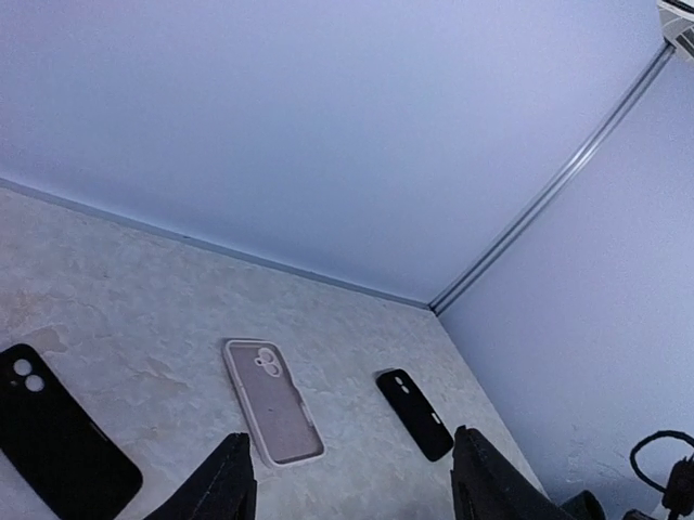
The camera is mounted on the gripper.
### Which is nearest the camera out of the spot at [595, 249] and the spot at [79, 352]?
The spot at [79, 352]

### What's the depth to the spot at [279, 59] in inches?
About 16 inches

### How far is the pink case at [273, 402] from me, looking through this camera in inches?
About 15 inches

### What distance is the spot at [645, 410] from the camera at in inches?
About 22 inches

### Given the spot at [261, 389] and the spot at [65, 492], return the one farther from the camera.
The spot at [261, 389]

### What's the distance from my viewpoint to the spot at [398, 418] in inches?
About 20 inches

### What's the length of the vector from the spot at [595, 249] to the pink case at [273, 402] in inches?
About 29 inches

